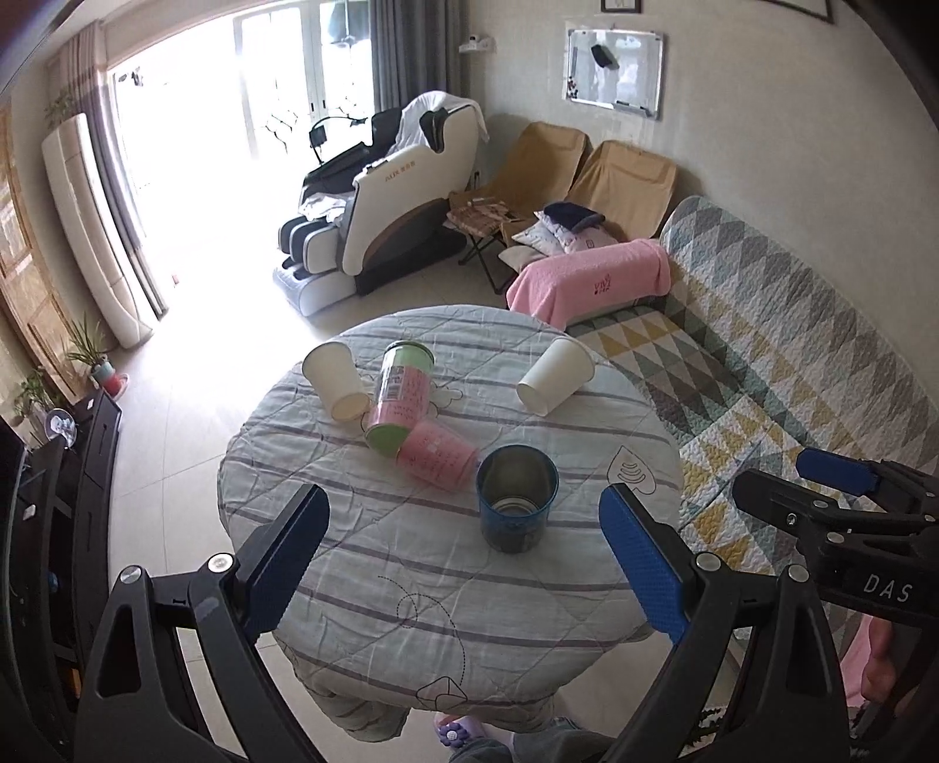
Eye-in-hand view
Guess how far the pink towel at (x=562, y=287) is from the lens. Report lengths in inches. 38.1
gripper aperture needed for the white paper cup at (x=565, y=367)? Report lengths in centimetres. 6.0
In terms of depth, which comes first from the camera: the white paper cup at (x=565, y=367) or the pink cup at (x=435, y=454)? pink cup
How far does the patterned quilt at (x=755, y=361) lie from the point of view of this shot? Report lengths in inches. 35.4
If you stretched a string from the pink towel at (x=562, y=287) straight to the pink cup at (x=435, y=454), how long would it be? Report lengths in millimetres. 771
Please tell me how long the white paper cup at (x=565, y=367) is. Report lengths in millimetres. 106
